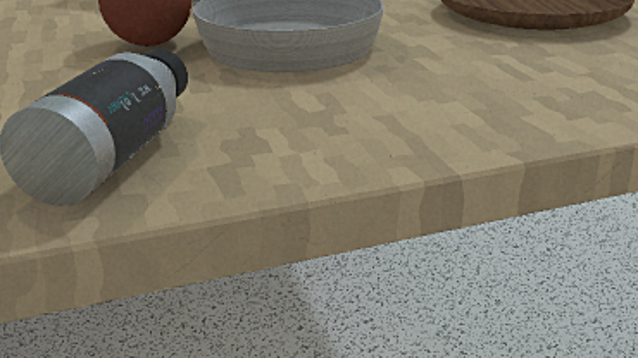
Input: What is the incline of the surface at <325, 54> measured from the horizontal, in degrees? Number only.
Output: 71
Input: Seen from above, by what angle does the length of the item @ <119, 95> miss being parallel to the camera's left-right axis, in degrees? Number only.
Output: 76
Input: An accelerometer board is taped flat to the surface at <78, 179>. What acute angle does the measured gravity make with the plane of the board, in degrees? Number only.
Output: 0
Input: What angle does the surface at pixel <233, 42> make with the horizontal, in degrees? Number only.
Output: 76
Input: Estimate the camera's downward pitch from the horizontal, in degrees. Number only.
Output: 27
